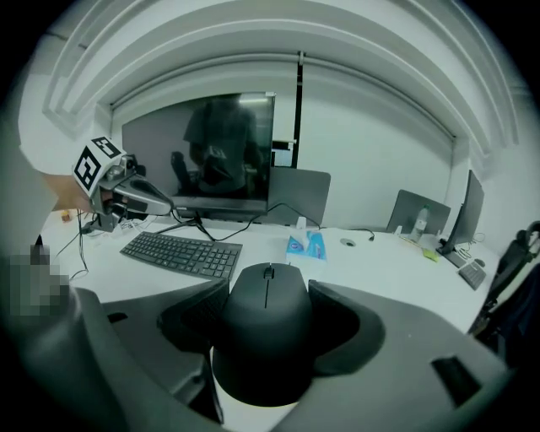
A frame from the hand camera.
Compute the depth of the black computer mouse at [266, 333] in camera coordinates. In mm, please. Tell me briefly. 64 mm from the camera.
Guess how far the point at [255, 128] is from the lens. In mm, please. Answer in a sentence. It's 303 mm away.
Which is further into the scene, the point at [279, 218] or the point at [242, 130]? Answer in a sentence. The point at [279, 218] is the farther one.
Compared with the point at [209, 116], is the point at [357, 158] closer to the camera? no
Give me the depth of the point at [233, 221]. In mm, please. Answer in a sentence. It's roughly 580 mm from the lens.
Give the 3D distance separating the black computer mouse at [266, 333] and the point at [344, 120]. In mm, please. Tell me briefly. About 960 mm.
